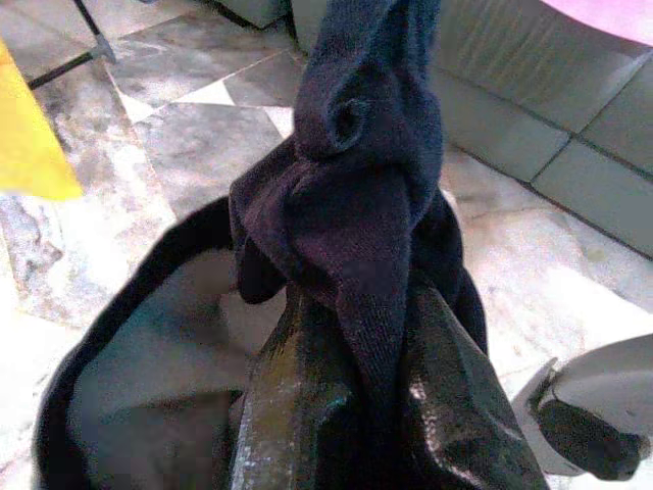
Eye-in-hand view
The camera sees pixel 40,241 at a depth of 0.800 m.
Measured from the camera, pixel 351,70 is 0.068 m away.
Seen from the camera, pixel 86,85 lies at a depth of 1.007 m.
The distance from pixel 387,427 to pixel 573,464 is 0.452 m.
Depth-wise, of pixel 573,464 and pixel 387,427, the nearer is pixel 387,427.
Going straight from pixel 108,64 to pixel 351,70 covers 1.219 m.
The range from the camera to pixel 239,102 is 1.036 m.
